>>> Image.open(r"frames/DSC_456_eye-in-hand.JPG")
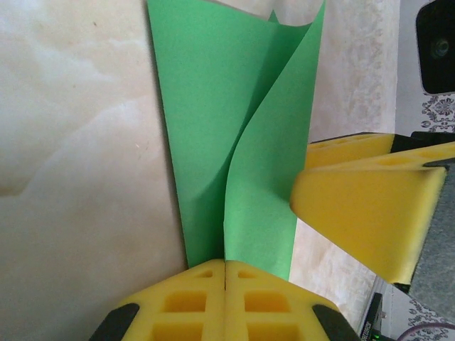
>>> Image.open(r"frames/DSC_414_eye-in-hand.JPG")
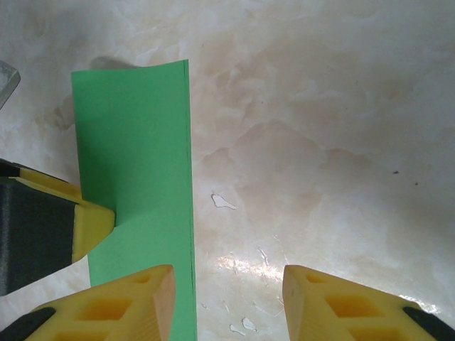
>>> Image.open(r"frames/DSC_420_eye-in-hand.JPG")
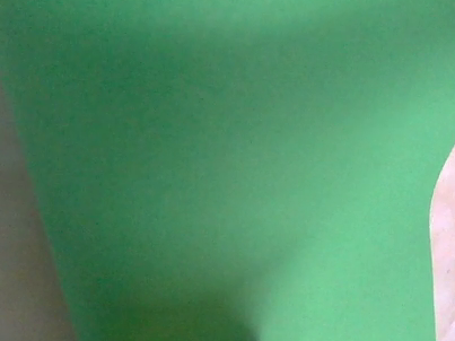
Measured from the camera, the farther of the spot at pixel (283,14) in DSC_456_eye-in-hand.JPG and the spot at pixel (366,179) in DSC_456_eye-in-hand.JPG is the spot at pixel (283,14) in DSC_456_eye-in-hand.JPG.
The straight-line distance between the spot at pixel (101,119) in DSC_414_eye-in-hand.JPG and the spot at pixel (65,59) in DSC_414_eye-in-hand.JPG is three inches.
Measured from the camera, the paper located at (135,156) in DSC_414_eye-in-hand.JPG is eight inches away.
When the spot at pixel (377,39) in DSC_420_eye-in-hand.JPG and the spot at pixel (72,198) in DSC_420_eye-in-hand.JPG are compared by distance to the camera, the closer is the spot at pixel (72,198) in DSC_420_eye-in-hand.JPG.
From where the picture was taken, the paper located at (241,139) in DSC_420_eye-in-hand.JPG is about three inches away.
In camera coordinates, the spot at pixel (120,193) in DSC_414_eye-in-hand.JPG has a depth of eight inches.
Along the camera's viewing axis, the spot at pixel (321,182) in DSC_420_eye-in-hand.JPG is four inches out.
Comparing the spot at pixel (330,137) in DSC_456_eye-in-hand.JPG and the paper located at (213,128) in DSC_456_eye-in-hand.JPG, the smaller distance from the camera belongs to the paper located at (213,128) in DSC_456_eye-in-hand.JPG.
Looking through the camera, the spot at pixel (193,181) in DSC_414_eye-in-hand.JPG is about seven inches away.
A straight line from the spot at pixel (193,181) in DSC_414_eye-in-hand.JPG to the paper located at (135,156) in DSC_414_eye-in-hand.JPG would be two inches long.
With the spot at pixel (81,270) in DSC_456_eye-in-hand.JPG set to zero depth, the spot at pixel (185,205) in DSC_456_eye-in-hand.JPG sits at one inch.
